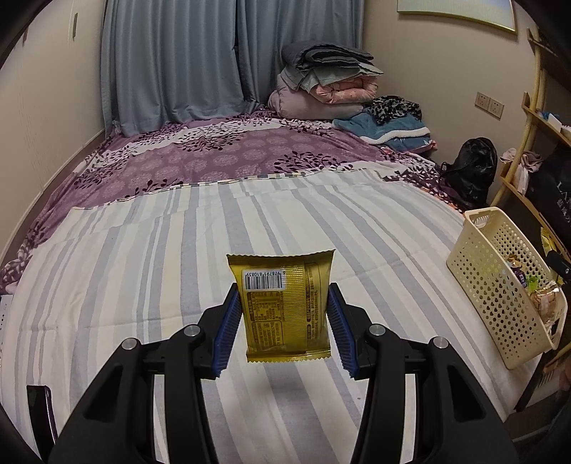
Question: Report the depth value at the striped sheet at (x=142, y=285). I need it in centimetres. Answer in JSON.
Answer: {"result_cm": 27.7}

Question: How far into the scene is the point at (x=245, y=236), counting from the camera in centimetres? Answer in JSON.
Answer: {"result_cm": 36.9}

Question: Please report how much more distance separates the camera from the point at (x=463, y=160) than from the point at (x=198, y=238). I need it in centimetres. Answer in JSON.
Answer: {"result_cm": 34.2}

